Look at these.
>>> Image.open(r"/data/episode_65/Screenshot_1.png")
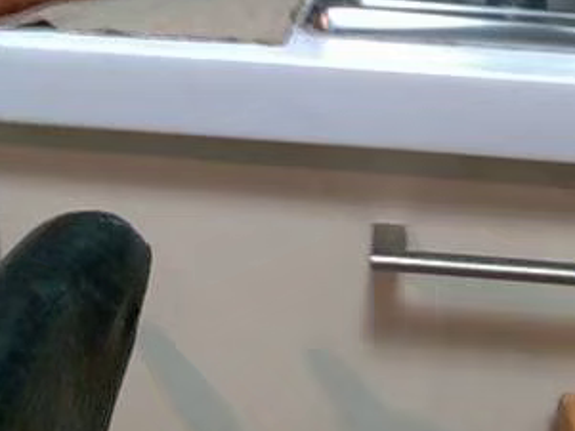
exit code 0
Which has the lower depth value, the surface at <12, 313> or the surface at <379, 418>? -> the surface at <12, 313>
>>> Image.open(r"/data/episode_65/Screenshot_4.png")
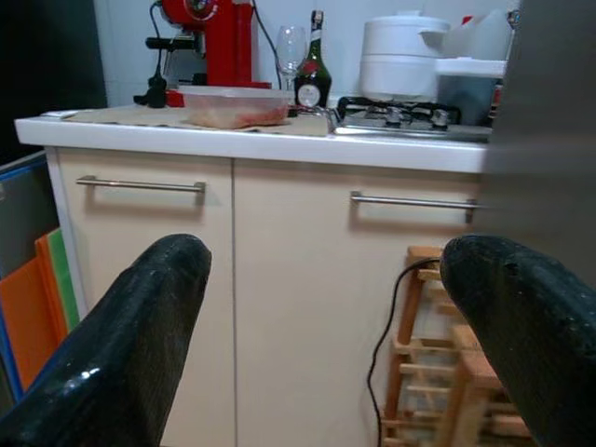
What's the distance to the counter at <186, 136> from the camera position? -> 0.586 metres
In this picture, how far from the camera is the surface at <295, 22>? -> 1.040 metres
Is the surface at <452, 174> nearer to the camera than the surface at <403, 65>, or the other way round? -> the surface at <452, 174>
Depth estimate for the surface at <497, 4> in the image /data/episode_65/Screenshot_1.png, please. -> 0.363 metres
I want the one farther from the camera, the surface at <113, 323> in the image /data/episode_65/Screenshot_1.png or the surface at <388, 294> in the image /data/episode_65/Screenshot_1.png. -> the surface at <388, 294> in the image /data/episode_65/Screenshot_1.png
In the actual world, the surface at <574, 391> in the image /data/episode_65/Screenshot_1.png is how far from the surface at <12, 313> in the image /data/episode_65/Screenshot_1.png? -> 0.368 metres
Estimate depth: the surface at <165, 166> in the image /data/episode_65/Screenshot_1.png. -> 0.368 metres
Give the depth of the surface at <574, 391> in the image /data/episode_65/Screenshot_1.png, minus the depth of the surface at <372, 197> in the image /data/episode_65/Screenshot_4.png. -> -0.206 metres
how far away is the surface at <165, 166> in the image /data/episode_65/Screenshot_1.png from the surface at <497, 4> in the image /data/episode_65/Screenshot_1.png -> 0.177 metres
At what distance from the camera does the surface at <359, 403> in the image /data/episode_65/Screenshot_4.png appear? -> 0.773 metres
